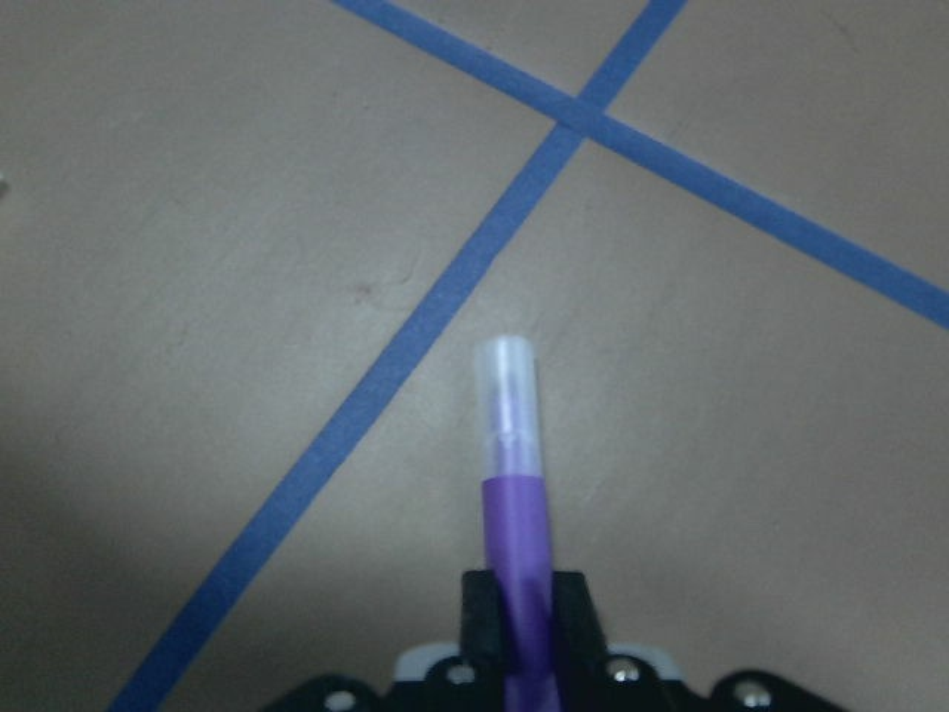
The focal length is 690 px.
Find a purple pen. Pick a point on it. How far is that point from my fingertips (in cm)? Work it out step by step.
Where the fingertips would meet: pixel (531, 605), depth ≈ 16.0 cm
Purple pen: pixel (512, 488), depth ≈ 16.7 cm
Ahead = object depth - fingertip depth = 16.7 - 16.0 = 0.7 cm
Right of the fingertips ≈ -0.4 cm
Down from the fingertips ≈ -2.6 cm
Straight-line distance = √(ahead² + right² + down²) = √(0.7² + (-0.4)² + (-2.6)²) = 2.7 cm
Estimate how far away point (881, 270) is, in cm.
18.6
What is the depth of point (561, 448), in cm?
17.6
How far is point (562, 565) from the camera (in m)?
0.167
